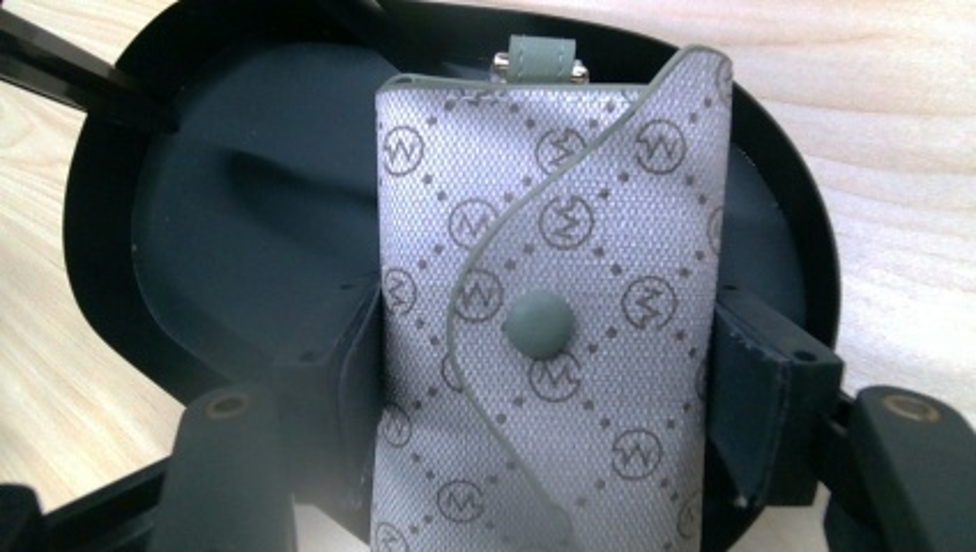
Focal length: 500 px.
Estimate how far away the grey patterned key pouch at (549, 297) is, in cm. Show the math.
True size ≈ 5.3 cm
Edge pixels: (384, 295), (711, 300)
Size in pixels = sqrt((711 - 384)^2 + (300 - 295)^2) = 327 px
Depth = focal length * true size / size in pixels = 500 * 5.3 / 327 = 8.1 cm
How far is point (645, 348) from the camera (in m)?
0.078
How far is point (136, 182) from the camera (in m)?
0.243
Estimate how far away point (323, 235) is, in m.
0.193
